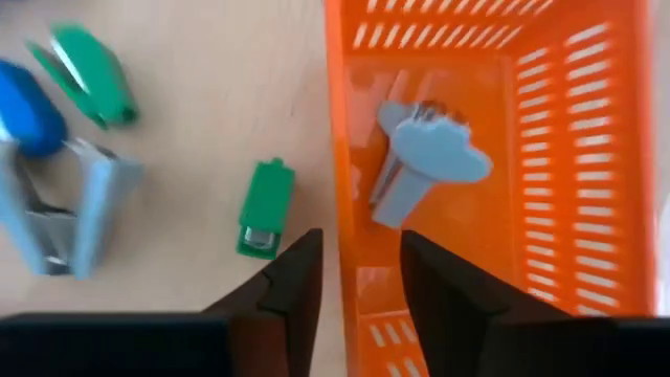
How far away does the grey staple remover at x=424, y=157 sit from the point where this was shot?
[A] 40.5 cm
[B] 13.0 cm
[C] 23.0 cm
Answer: [B] 13.0 cm
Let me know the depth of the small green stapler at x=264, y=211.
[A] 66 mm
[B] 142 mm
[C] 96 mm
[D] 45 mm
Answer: [B] 142 mm
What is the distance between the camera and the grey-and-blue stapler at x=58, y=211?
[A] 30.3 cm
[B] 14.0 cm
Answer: [B] 14.0 cm
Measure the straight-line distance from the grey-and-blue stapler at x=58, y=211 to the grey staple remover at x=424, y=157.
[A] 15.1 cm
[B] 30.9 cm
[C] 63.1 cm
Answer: [A] 15.1 cm
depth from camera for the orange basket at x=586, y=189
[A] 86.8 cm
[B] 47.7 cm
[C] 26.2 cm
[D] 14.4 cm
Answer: [D] 14.4 cm
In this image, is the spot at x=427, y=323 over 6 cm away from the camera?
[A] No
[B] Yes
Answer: [B] Yes
